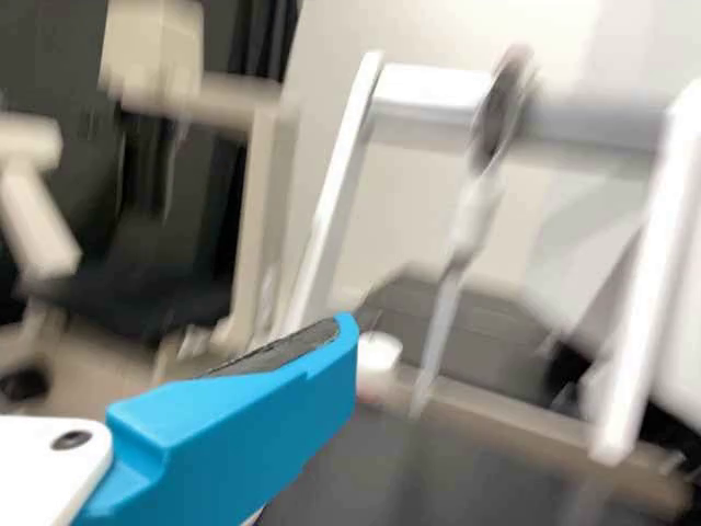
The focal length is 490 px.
Would you say the spot at pixel x=126, y=310 is behind the spot at pixel x=668, y=111, depth-wise, from the camera's view? Answer in JSON.
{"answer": true}
What's the depth of the spot at pixel x=301, y=208 in this frame (centimetres)? Round it. Answer in JSON.
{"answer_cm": 123}
Check whether the distance from the camera to the spot at pixel x=447, y=125 exceeds 20 centimetres. Answer in JSON.
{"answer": true}
What is the distance between the spot at pixel x=496, y=25 and the spot at pixel x=301, y=208, measured point to point (centimetres)? Round it. Answer in JSON.
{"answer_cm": 59}
Estimate depth: the spot at pixel x=496, y=25. Measure in centimetres. Round it. Answer in JSON.
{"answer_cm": 103}
Is distance camera to the spot at pixel x=375, y=237 smaller than 200 centimetres? Answer in JSON.
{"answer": true}
Give me the range from the camera to the spot at pixel x=58, y=365. Measure in centimetres. Round it. Answer in JSON.
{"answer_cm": 47}
In three-dimensional space, how far apart are the spot at pixel x=58, y=365 and the spot at pixel x=375, y=237 (centimetres)? Round it. Answer in JSON.
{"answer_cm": 80}
